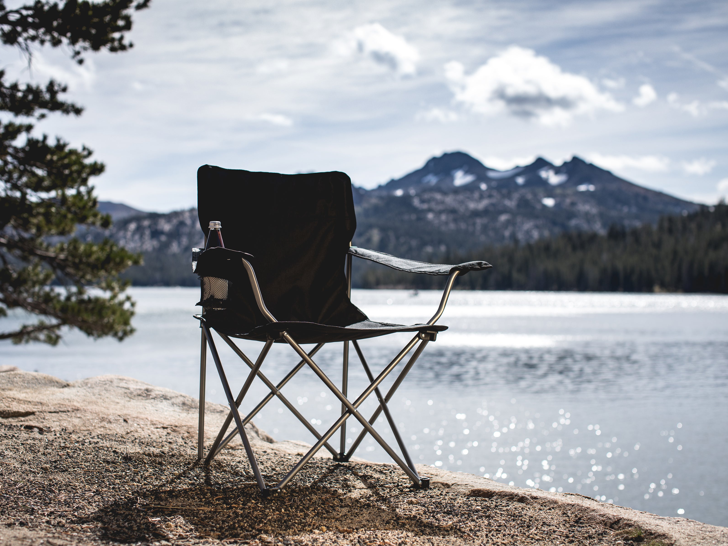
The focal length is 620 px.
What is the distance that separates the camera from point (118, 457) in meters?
2.33

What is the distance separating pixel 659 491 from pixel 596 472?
0.91m

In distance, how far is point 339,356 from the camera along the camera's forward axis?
1987 centimetres

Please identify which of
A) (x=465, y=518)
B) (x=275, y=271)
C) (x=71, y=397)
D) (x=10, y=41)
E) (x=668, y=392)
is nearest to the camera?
(x=465, y=518)

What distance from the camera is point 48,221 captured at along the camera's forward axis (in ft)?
20.5

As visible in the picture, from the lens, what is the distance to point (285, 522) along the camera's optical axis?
69.1 inches

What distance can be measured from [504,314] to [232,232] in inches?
1756

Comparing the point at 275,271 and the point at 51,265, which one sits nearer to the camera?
the point at 275,271

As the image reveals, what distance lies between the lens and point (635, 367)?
717 inches

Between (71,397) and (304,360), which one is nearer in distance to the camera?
(304,360)

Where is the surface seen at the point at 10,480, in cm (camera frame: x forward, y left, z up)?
(198, 113, -67)

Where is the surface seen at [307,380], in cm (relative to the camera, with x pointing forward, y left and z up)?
(1588, 145, -277)

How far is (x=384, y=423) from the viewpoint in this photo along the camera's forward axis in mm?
10190

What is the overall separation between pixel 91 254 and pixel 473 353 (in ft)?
55.6

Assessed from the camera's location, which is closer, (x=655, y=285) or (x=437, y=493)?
(x=437, y=493)

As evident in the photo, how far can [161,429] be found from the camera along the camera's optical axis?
2745mm

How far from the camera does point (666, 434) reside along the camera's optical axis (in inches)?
424

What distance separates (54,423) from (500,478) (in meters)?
6.81

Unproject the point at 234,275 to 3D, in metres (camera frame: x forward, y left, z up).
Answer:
(2.24, 0.47, -0.01)

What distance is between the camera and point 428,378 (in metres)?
16.3

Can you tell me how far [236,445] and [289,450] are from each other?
0.33 m

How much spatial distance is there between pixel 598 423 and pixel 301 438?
5.69 m

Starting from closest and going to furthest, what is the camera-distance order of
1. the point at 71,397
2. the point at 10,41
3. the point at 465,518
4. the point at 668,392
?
the point at 465,518 < the point at 71,397 < the point at 10,41 < the point at 668,392
